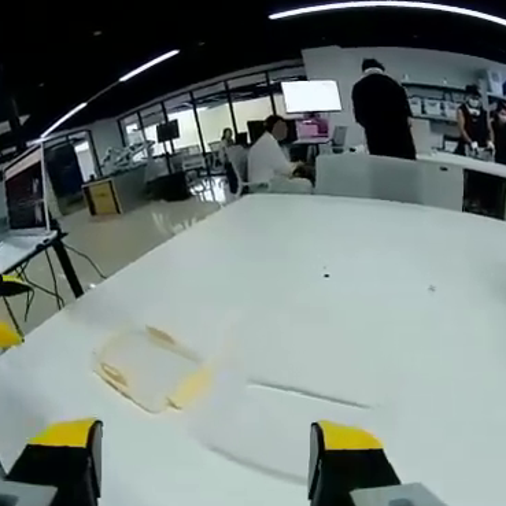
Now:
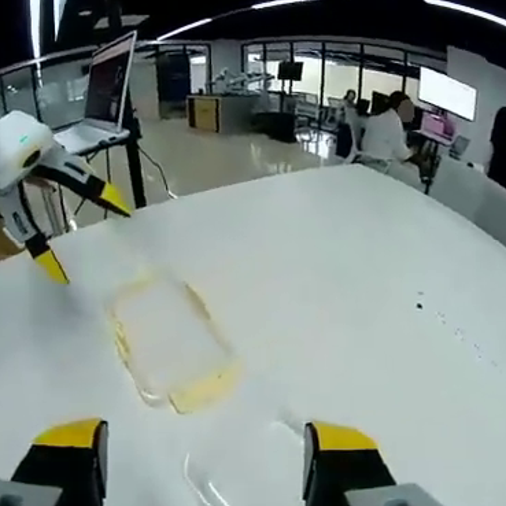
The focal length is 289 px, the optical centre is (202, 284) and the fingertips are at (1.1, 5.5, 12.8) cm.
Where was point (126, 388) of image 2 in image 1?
[132, 409]
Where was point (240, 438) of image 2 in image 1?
[228, 405]
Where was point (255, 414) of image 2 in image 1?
[232, 387]
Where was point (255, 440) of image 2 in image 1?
[240, 403]
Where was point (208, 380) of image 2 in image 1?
[189, 382]
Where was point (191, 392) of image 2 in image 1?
[180, 393]
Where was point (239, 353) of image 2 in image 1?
[205, 357]
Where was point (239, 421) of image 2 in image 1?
[222, 396]
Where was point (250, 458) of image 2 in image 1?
[242, 415]
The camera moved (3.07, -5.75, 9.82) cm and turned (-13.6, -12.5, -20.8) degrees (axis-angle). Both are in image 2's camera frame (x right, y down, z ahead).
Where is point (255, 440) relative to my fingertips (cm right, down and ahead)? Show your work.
Same point in image 1: (240, 403)
Lens distortion: too large to triangulate
Estimated depth ≈ 22.7 cm
Right of the camera ≈ 4.7 cm
Down from the camera ≈ 13.9 cm
Offset = (right, down, depth) − fingertips = (4.7, 13.9, 22.7) − (1.1, 5.5, 12.8) = (3.6, 8.4, 9.9) cm
Between the fingers? no
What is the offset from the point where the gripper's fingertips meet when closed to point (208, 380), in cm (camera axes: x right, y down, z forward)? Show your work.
Same point in image 1: (189, 382)
Lens distortion: small
Corrected for the turn = (189, 382) rotated by (13.6, 12.5, 20.8) degrees = (230, 312)
Shift in y = 312 − 380 = -68 px
Pixels from centre = 312 − 284 = 28 px
Depth = (focal length × move down − pixels from centre × move ahead) / shift = (289 × (-5.75) − 28 × 9.82) / (-68) = (-1661.75 − 274.96) / (-68) = -1936.71 / (-68) = 28.5 cm
Right of the camera ≈ 0.6 cm
Down from the camera ≈ 9.8 cm
Offset = (right, down, depth) − fingertips = (0.6, 9.8, 28.5) − (1.1, 5.5, 12.8) = (-0.5, 4.3, 15.7) cm
Between the fingers? no
